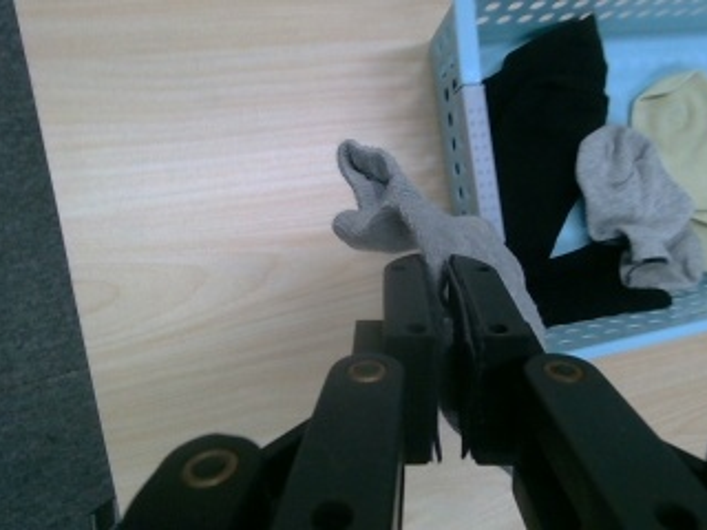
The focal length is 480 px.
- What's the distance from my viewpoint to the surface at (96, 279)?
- ~11.0 inches.
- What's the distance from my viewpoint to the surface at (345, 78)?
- ~11.7 inches.
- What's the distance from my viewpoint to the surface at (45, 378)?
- ~35.0 inches.
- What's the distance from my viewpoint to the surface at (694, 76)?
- ~12.9 inches.
